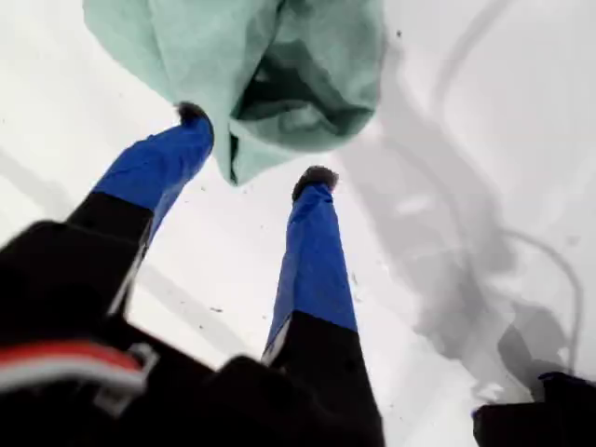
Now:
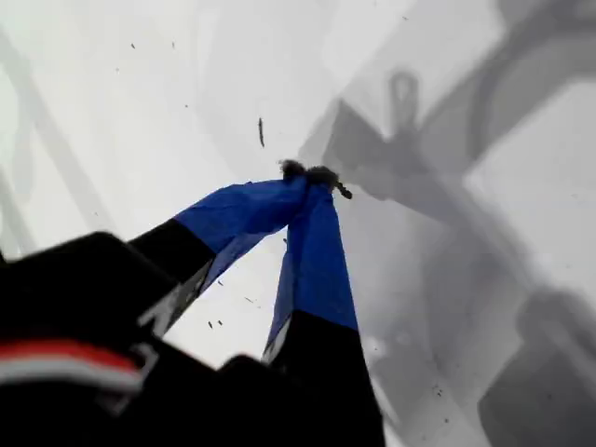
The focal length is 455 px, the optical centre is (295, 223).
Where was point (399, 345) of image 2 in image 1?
[450, 312]
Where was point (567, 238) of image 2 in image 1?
[540, 242]
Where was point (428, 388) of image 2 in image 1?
[472, 331]
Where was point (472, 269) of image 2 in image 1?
[491, 263]
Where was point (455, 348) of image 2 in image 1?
[486, 306]
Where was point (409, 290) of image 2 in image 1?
[454, 280]
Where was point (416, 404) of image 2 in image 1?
[465, 341]
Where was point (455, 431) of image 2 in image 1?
[491, 349]
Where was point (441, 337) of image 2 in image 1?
[477, 302]
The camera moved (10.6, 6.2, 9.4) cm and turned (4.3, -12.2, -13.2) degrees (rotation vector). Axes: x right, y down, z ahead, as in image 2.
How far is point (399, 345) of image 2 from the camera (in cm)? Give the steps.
Match in image 1: (450, 312)
Lens distortion: small
Corrected for the turn = (450, 312) rotated by (-4.3, 12.2, 13.2) degrees = (540, 408)
Parallax in x = 540 - 399 = 141 px
Pixels from centre = 540 - 295 = 245 px
Depth = (focal length * move right - pixels from centre * move ahead) / parallax = (455 * 10.6 - 245 * 9.4) / 141 = (4823 - 2303) / 141 = 2520 / 141 = 17.9 cm
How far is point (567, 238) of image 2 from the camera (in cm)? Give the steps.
Match in image 1: (540, 242)
Lens distortion: small
Corrected for the turn = (540, 242) rotated by (-4.3, 12.2, 13.2) degrees = (669, 359)
Parallax in y = 359 - 238 = 121 px
Pixels from centre = 359 - 223 = 136 px
Depth = (focal length * move down - pixels from centre * move ahead) / parallax = (455 * 6.2 - 136 * 9.4) / 121 = (2821 - 1278.4) / 121 = 1542.6 / 121 = 12.7 cm
